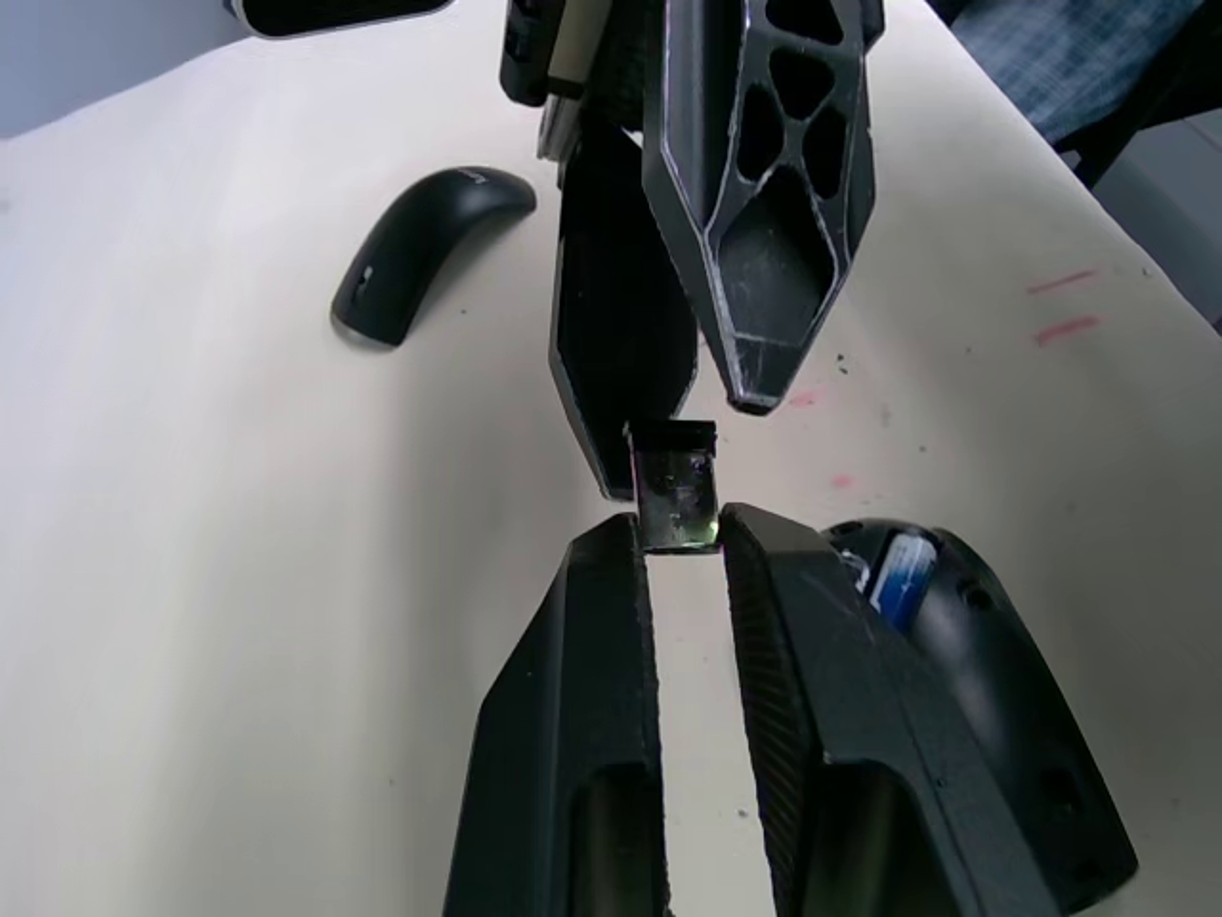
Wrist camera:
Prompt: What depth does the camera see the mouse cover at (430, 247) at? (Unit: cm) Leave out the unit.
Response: 34.1

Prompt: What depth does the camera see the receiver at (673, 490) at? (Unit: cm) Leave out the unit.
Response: 9.9

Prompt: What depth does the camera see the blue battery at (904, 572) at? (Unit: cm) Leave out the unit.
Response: 19.6

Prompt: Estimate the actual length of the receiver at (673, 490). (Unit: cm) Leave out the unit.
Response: 1.8

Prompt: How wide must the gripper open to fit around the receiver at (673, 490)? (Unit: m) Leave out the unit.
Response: 0.011

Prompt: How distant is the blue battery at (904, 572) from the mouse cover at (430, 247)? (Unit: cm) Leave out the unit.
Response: 25.0

